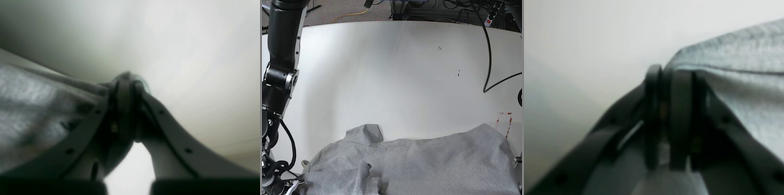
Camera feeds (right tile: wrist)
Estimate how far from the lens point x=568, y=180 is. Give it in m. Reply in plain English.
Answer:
The camera sees point x=568, y=180 at a depth of 0.063 meters.
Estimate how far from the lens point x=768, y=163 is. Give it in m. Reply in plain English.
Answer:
The camera sees point x=768, y=163 at a depth of 0.066 meters.
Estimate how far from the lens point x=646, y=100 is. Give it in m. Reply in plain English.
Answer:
The camera sees point x=646, y=100 at a depth of 0.097 meters.
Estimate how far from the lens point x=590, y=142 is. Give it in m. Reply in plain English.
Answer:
The camera sees point x=590, y=142 at a depth of 0.076 meters.
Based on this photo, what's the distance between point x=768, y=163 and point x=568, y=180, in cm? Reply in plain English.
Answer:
The estimated distance from point x=568, y=180 to point x=768, y=163 is 5.2 centimeters.
